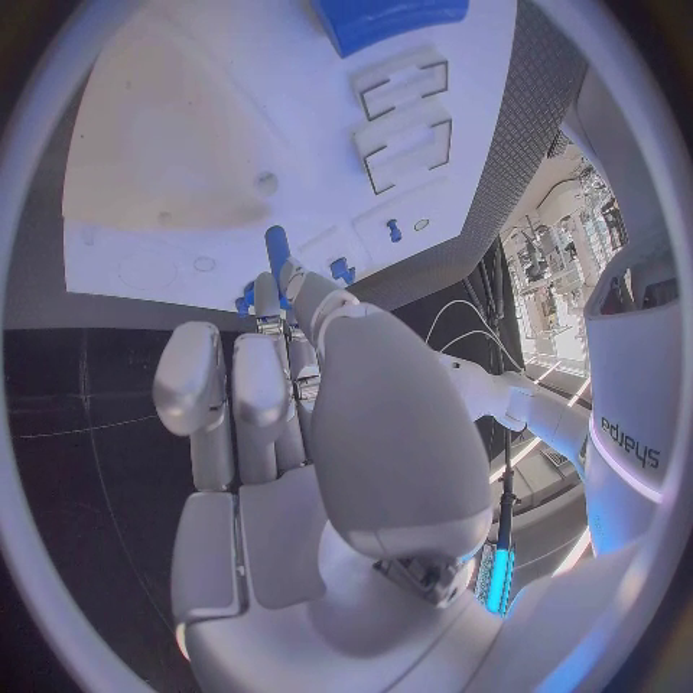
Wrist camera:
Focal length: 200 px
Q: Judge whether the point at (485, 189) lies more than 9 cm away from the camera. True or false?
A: True
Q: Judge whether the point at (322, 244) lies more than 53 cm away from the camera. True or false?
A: False
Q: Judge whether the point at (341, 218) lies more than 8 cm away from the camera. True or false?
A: True
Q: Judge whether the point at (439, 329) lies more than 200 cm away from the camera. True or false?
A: False
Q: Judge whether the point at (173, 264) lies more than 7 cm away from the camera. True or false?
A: True
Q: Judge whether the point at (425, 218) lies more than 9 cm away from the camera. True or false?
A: True
